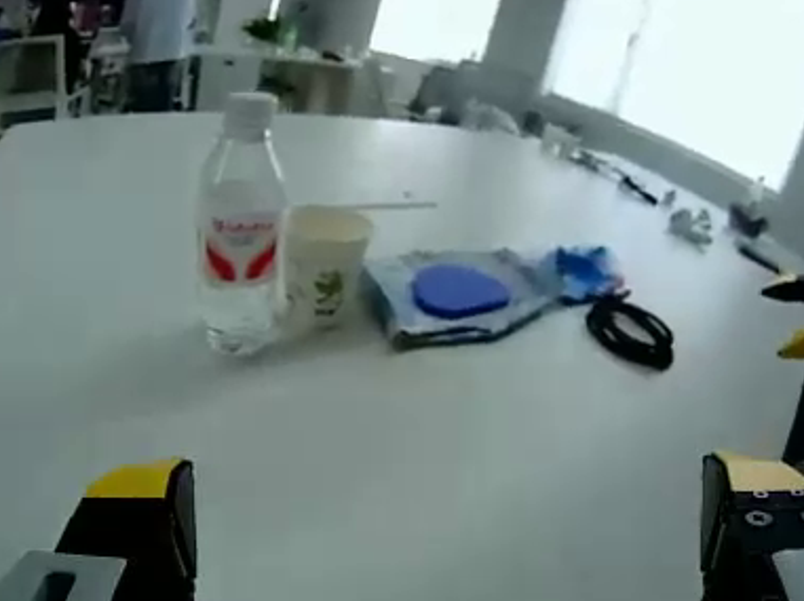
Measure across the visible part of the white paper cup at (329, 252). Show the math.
Actual size ≈ 9.6 cm
Edges: (329, 207), (329, 325)
Size in pixels = 325 - 207 = 118 px
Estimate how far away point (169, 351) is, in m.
0.277
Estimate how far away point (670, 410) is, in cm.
35.4
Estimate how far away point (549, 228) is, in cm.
71.5
